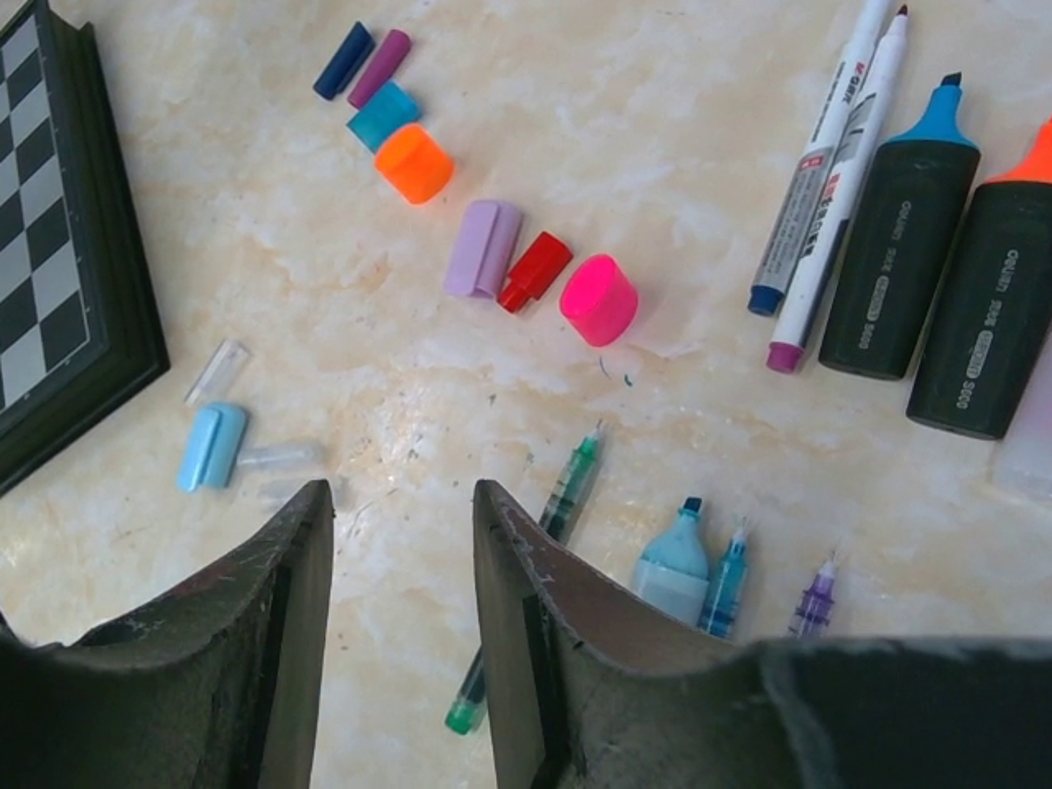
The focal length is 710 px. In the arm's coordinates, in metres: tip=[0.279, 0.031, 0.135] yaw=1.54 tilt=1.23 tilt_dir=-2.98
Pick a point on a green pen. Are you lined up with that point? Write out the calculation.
Green pen: pixel (579, 472)
Going straight down, the gripper lands at: (576, 551)
Offset right in the image ≈ 0.005 m
Offset up in the image ≈ 0.027 m
Image right, in the arm's axes = (cos(yaw), sin(yaw)) = (cos(1.54), sin(1.54)) = (0.031, 1.000)
Image up, in the arm's axes = (-sin(yaw), cos(yaw)) = (-1.000, 0.031)
Move = offset right * image right + offset up * image up = 0.005 * (0.031, 1.000) + 0.027 * (-1.000, 0.031) = (-0.027, 0.006) m
Target = tip + move = (0.279, 0.031) + (-0.027, 0.006) = (0.252, 0.037) m
Distance to move = sqrt((-0.027)^2 + 0.006^2) = 0.028 m
Lined up (within 0.02 m)? 0.028 >= 0.02, so no
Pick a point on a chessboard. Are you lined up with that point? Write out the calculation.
Chessboard: pixel (41, 324)
Going straight down, the gripper lands at: (576, 551)
Offset right in the image ≈ -0.281 m
Offset up in the image ≈ 0.132 m
Image right, in the arm's axes = (cos(yaw), sin(yaw)) = (cos(1.54), sin(1.54)) = (0.031, 1.000)
Image up, in the arm's axes = (-sin(yaw), cos(yaw)) = (-1.000, 0.031)
Move = offset right * image right + offset up * image up = -0.281 * (0.031, 1.000) + 0.132 * (-1.000, 0.031) = (-0.141, -0.277) m
Target = tip + move = (0.279, 0.031) + (-0.141, -0.277) = (0.138, -0.246) m
Distance to move = sqrt((-0.141)^2 + (-0.277)^2) = 0.311 m
Lined up (within 0.02 m)? 0.311 >= 0.02, so no
